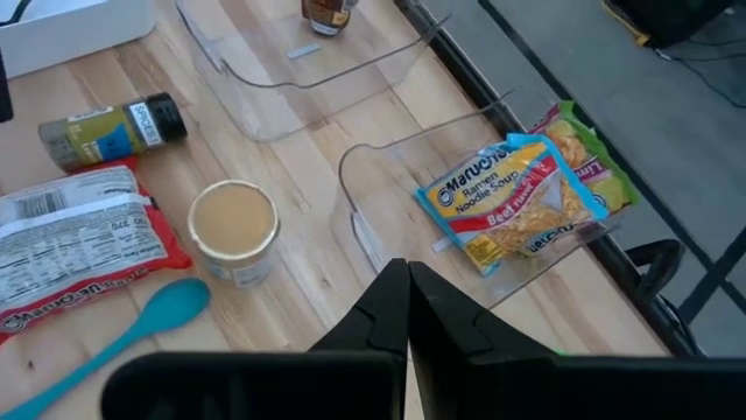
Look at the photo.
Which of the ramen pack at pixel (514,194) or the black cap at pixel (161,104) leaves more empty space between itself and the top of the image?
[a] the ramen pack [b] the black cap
a

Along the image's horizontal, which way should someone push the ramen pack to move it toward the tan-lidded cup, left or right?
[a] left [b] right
a

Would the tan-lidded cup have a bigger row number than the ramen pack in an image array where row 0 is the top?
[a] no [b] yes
b

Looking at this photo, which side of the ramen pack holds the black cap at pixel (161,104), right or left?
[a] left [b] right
a

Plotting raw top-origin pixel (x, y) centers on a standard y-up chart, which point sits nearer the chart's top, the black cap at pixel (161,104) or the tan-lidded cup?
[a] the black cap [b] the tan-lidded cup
b

